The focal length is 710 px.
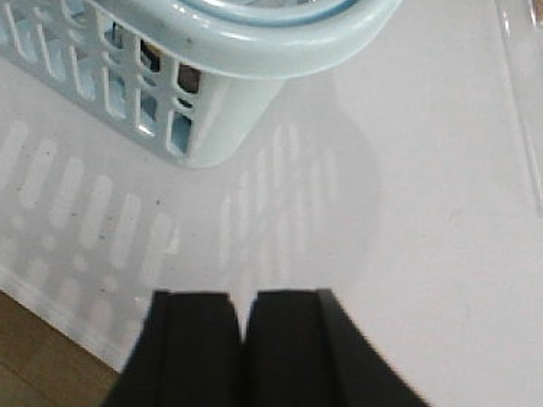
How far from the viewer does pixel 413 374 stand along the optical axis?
395 mm

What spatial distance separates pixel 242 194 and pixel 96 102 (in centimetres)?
9.8

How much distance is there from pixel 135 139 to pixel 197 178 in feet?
0.137

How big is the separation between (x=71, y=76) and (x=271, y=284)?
6.09 inches

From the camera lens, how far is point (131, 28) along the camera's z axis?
9.24 inches

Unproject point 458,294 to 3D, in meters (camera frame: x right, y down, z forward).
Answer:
(0.106, 0.051, 0.418)

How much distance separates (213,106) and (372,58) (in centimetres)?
18.6

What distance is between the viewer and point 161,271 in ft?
1.259

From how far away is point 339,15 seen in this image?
0.236 m

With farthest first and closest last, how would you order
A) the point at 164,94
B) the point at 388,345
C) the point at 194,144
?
the point at 388,345, the point at 194,144, the point at 164,94

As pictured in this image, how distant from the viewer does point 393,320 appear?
15.90 inches

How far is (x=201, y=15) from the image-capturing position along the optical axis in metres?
0.223

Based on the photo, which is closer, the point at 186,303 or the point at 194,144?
the point at 186,303

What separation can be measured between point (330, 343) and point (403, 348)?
31.4 cm

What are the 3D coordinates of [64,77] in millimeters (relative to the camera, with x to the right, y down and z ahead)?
(-112, -68, 378)

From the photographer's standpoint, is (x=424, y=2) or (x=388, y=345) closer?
(x=388, y=345)

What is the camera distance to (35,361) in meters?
1.094

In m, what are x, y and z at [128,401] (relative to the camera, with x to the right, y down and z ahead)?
(-0.017, 0.024, 0.087)

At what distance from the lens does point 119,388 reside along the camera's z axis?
89 mm

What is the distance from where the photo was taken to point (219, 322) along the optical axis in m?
0.105

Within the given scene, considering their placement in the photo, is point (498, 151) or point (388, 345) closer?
point (388, 345)

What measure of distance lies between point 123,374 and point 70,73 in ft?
0.957

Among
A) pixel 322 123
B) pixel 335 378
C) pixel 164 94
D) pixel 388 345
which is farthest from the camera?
pixel 322 123
